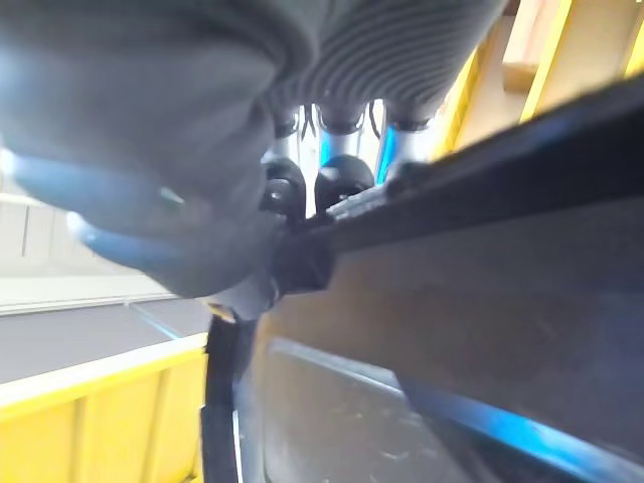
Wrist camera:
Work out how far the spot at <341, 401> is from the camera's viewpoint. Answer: That's 83 mm.
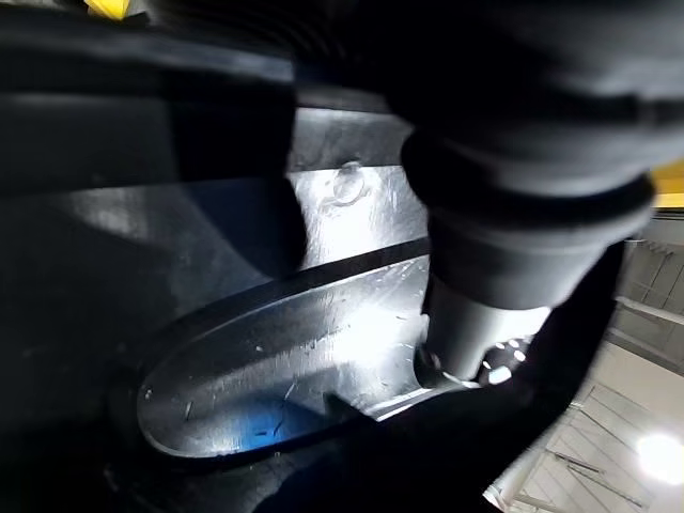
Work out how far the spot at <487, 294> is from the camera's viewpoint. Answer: That's 76 mm.
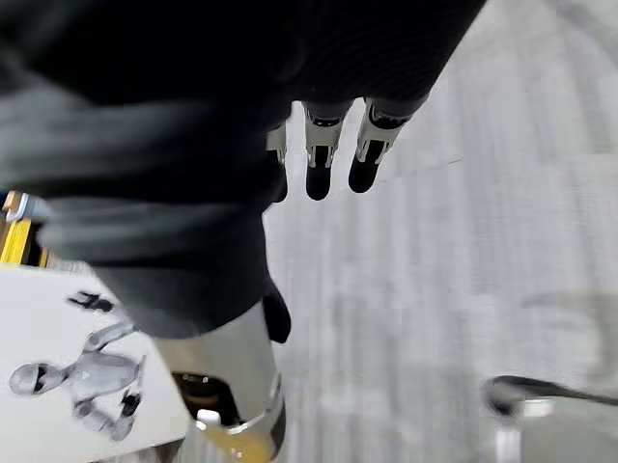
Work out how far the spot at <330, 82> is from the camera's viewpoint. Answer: That's 64 mm.
